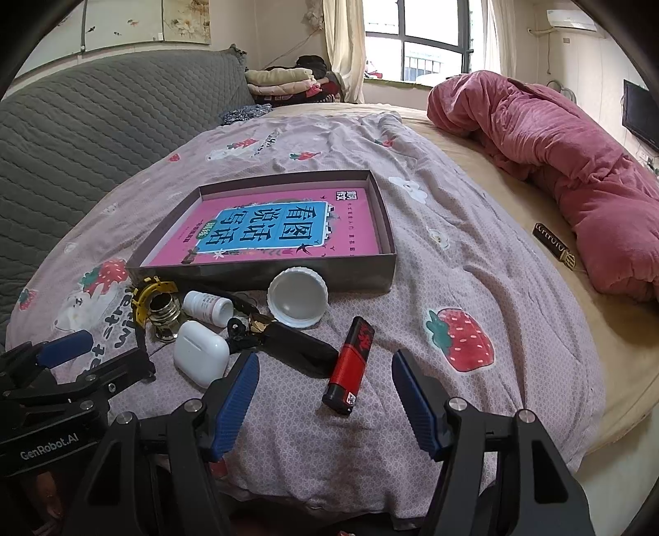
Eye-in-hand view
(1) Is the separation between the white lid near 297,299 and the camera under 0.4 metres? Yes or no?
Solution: yes
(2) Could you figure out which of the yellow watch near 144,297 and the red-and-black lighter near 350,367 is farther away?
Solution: the yellow watch
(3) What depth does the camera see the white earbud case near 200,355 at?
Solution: 17.0 centimetres
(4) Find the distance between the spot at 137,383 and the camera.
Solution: 17.4 centimetres
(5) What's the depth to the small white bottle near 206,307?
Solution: 20.9 centimetres
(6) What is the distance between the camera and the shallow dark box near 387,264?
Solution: 21.3 centimetres
